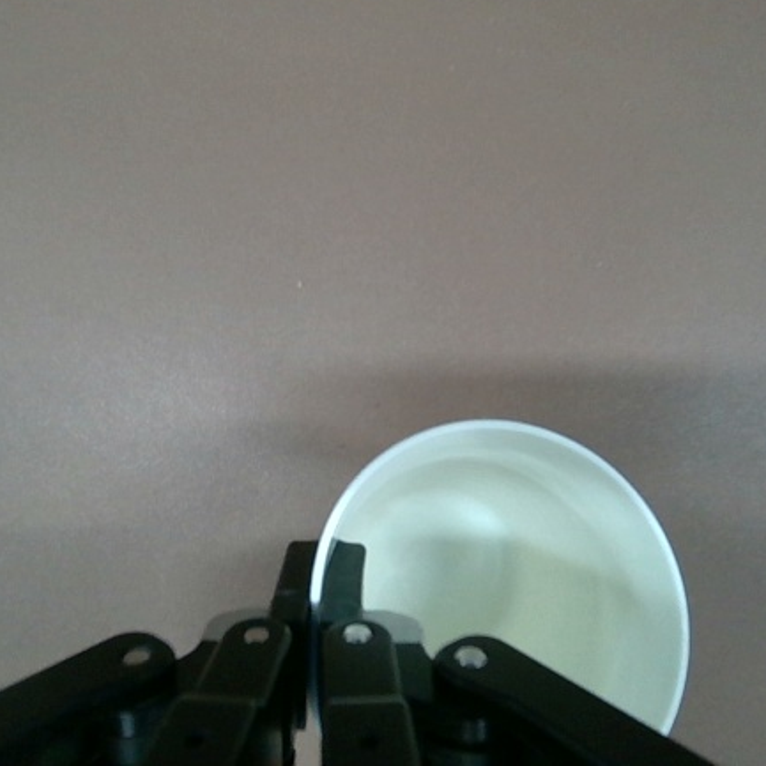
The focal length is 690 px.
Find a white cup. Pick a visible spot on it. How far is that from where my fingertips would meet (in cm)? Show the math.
Where the fingertips would meet: pixel (323, 608), depth ~ 16.4 cm
White cup: pixel (496, 528), depth ~ 20.1 cm
Ahead = object depth - fingertip depth = 20.1 - 16.4 = 3.7 cm
Right of the fingertips ~ 4.8 cm
Down from the fingertips ~ -1.0 cm
Total distance = sqrt(ahead**2 + right**2 + down**2) = sqrt(3.7**2 + 4.8**2 + (-1.0)**2) = 6.1 cm
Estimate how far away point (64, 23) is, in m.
0.238
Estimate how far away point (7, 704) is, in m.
0.099
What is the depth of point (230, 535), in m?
0.220
